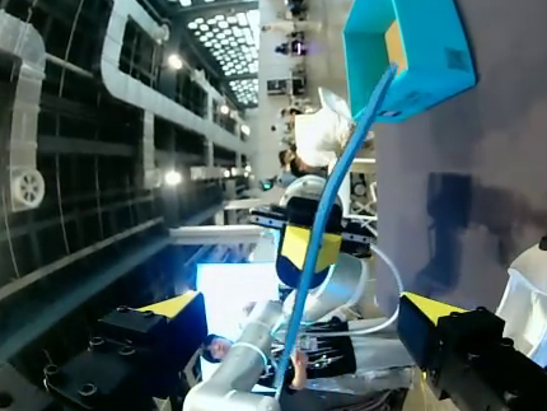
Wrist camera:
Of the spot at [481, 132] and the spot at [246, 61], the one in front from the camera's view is the spot at [481, 132].
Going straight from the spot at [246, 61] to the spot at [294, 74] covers 1.70 metres.
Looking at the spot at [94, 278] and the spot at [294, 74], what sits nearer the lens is the spot at [94, 278].
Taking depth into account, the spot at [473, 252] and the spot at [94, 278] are 5.84 metres apart.
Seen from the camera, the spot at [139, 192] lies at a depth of 5.91 metres.
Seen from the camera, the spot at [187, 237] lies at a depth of 6.73 metres.
